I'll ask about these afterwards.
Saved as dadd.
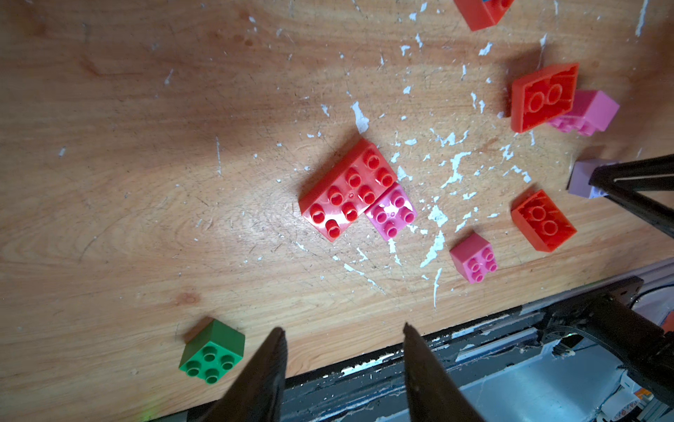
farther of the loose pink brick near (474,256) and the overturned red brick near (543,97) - The loose pink brick.
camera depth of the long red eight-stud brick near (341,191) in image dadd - 15.4 cm.
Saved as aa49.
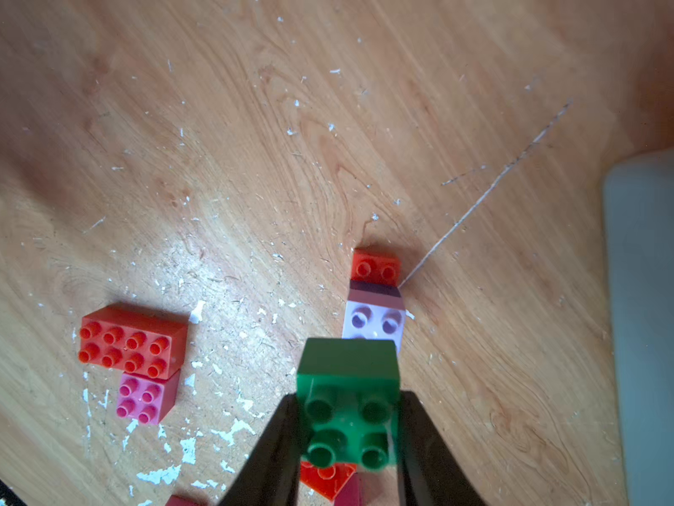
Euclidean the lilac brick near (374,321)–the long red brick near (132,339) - 17.3 cm.
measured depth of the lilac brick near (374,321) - 15.0 cm.
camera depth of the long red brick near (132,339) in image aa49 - 20.5 cm.
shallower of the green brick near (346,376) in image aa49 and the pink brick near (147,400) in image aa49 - The green brick.
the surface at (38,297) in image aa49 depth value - 22.8 cm.
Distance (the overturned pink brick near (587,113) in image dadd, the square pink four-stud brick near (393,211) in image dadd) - 16.0 cm.
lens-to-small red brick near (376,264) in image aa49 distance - 18.6 cm.
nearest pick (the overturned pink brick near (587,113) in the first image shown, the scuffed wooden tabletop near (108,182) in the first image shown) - The scuffed wooden tabletop.
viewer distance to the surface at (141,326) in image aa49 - 20.9 cm.
